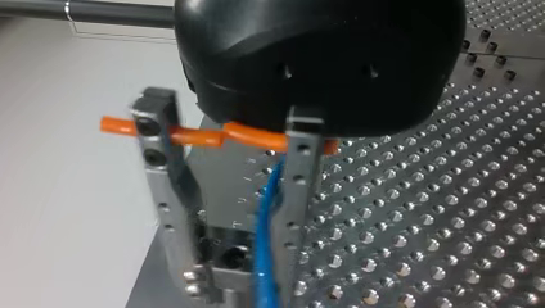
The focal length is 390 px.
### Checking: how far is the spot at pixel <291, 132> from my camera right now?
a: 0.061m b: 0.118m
a

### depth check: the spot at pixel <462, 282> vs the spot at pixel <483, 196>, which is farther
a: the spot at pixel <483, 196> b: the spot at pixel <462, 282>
a

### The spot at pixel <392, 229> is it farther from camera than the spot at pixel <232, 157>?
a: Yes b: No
b

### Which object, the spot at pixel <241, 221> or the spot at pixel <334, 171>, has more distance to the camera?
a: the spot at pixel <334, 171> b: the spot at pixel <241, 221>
a

